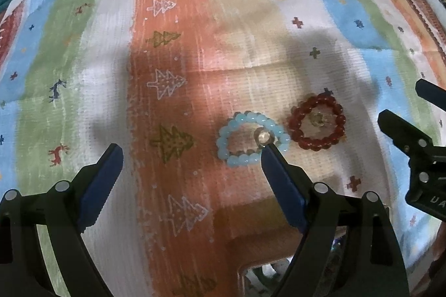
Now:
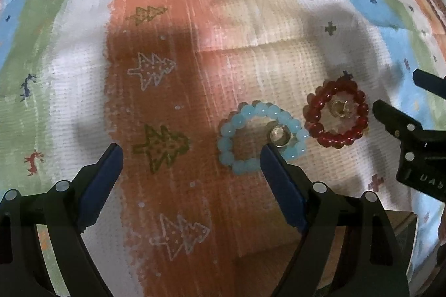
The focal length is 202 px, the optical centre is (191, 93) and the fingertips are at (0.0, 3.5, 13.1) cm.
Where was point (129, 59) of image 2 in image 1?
[148, 74]
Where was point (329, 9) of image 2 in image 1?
[316, 35]
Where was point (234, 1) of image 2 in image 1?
[234, 30]
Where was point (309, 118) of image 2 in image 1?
[291, 126]
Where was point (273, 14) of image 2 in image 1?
[265, 41]
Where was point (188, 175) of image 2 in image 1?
[192, 165]
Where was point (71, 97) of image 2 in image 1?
[98, 101]
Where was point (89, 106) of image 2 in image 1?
[114, 109]
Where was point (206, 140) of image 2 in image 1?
[207, 139]
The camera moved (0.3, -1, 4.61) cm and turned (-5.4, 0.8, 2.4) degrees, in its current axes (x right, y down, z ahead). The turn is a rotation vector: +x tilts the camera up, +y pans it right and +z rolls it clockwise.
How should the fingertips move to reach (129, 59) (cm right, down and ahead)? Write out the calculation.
In image 1: (148, 74)
Lens distortion: too large to triangulate
Depth ≈ 17.4 cm
Right of the camera ≈ -5.6 cm
Down from the camera ≈ -3.1 cm
From the fingertips = (right, down, depth) − fingertips = (-5.6, -3.1, 17.4) − (0.0, 3.5, 13.1) = (-5.6, -6.6, 4.3) cm
Would closing now pinch that exact spot? no
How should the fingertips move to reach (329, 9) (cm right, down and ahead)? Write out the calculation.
In image 1: (316, 35)
Lens distortion: too large to triangulate
Depth ≈ 18.5 cm
Right of the camera ≈ 16.6 cm
Down from the camera ≈ -10.2 cm
From the fingertips = (right, down, depth) − fingertips = (16.6, -10.2, 18.5) − (0.0, 3.5, 13.1) = (16.6, -13.7, 5.4) cm
Would closing now pinch that exact spot? no
